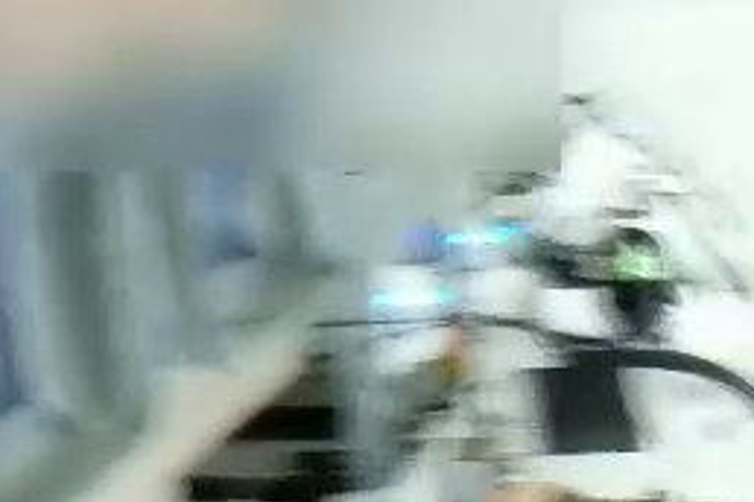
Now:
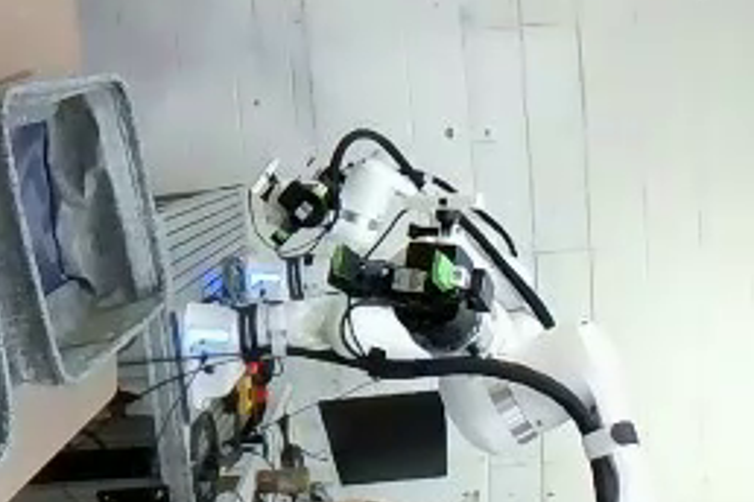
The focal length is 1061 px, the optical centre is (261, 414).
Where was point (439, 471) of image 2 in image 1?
[635, 449]
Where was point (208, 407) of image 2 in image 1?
[402, 372]
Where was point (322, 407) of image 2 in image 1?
[528, 374]
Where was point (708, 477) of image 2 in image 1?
out of view
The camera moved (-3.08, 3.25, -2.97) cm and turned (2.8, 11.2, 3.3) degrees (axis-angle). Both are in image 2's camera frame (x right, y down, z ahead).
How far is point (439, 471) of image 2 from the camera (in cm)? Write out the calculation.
Same point in image 1: (635, 449)
Lens distortion: too large to triangulate
Depth: about 306.3 cm
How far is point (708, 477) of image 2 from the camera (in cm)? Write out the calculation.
Same point in image 1: out of view, so can't triangulate
Depth: about 370.3 cm
